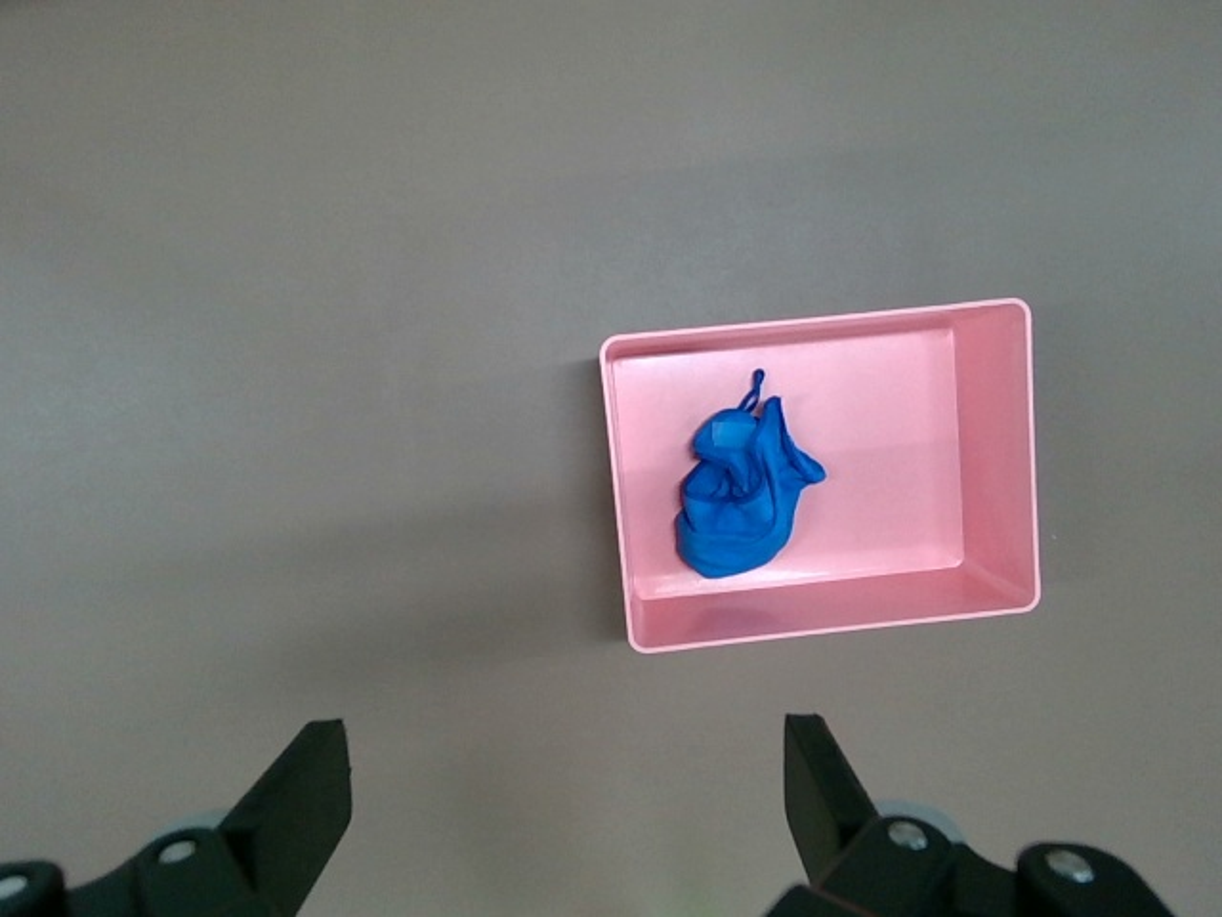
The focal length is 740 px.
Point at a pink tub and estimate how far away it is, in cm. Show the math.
Position in the image: (909, 400)
Opposite edges: (615, 495), (1033, 456)
Apparent size = √((1033 − 615)² + (495 − 456)²) = 420 px
Actual size ≈ 33.3 cm
Depth = focal length × actual size ÷ apparent size = 740 × 33.3 ÷ 420 = 58.7 cm
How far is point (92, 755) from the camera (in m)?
0.666
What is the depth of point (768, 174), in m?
0.615
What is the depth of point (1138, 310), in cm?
63.3
